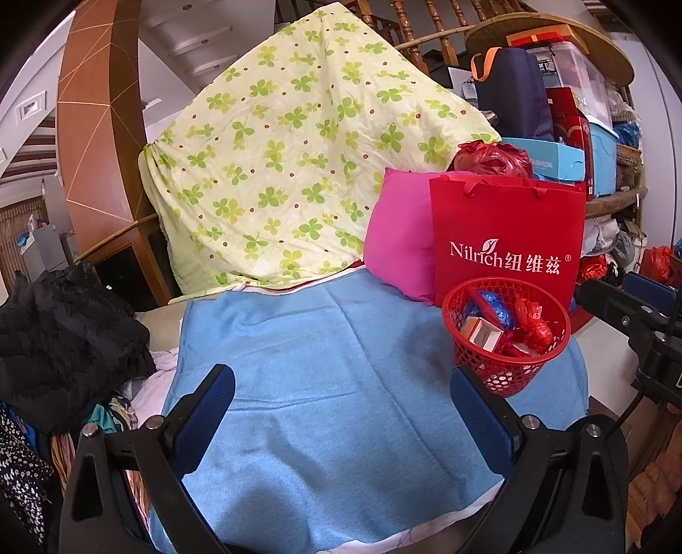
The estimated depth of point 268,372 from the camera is 57 cm.
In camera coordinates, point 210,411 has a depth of 9 cm.
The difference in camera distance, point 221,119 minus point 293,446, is 51 cm.
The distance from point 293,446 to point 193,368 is 42 cm.
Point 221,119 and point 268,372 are 109 cm apart.
